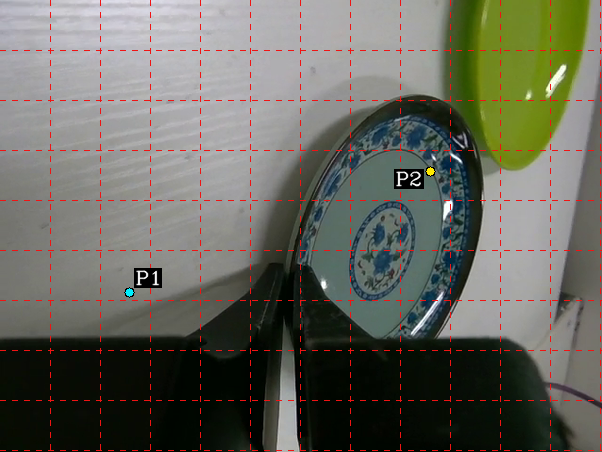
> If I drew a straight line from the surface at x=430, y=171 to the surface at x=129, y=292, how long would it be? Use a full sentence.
The surface at x=430, y=171 and the surface at x=129, y=292 are 0.154m apart.
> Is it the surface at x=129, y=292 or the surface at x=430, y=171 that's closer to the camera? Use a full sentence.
Weighing the surface at x=129, y=292 against the surface at x=430, y=171 for camera distance, the nearer is the surface at x=129, y=292.
